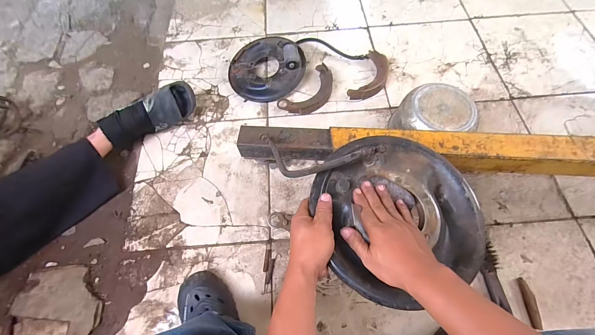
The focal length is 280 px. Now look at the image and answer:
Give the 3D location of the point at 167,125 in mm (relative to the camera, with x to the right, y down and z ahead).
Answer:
(-405, -130, 871)

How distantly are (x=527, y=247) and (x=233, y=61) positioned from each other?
40.56 inches

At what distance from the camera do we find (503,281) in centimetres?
67.6

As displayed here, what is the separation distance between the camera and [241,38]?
1.078m

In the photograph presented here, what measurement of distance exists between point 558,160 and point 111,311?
1103mm

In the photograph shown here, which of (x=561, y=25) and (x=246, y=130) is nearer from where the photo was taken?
(x=246, y=130)

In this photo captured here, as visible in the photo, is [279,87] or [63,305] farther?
[279,87]

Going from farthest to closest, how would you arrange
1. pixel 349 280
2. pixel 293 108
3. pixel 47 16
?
pixel 47 16 → pixel 293 108 → pixel 349 280

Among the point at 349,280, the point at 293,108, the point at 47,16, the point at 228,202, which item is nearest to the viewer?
the point at 349,280

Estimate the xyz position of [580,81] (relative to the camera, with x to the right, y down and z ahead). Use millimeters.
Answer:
(917, -278, 903)

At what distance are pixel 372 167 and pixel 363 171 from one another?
0.017 meters

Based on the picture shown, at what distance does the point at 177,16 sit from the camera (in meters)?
1.139

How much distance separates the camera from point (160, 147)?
2.882 ft

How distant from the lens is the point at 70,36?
1106mm

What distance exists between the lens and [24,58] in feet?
3.445

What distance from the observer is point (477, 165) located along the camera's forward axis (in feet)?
2.197

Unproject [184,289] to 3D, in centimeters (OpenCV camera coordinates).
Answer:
(-26.1, 28.0, 64.3)

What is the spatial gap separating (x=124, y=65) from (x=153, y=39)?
6.04 inches

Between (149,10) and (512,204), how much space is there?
1.465 m

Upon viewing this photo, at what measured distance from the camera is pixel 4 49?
106.8 centimetres

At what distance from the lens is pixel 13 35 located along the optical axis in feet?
3.667

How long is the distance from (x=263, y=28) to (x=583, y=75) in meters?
1.109

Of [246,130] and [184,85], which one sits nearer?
[246,130]
